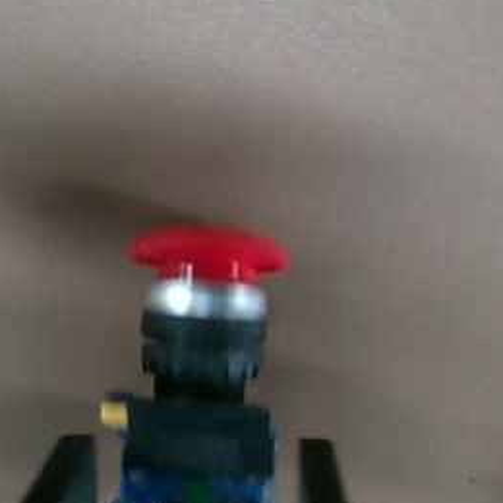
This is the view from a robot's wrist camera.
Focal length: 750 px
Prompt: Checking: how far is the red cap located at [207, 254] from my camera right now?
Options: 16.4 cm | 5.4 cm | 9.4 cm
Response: 16.4 cm

